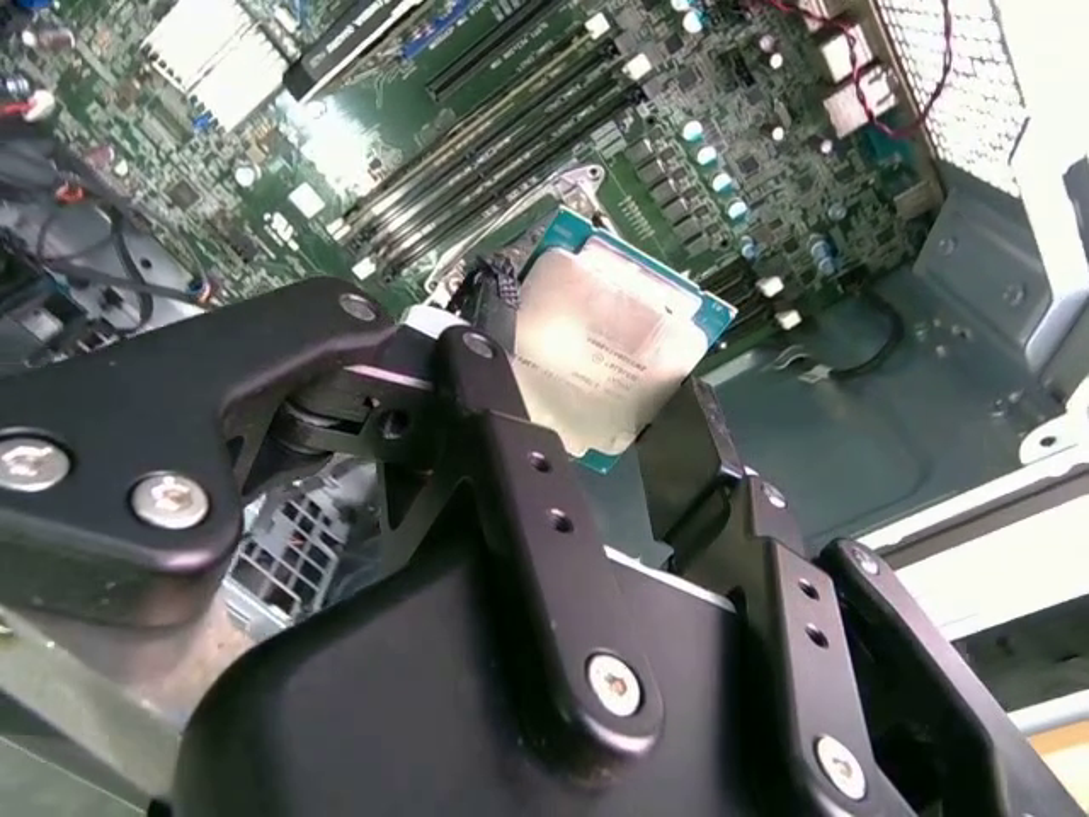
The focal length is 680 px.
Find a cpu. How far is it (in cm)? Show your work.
Position in the image: (618, 349)
Edge pixels: (519, 298), (672, 393)
Size in pixels = sqrt((672 - 519)^2 + (393 - 298)^2) = 180 px
Physical size ≈ 4.2 cm
Distance from the camera = focal length * physical size / size in pixels = 680 * 4.2 / 180 = 15.9 cm
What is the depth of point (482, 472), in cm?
8.7
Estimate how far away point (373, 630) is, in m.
0.066
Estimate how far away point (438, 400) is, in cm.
10.7
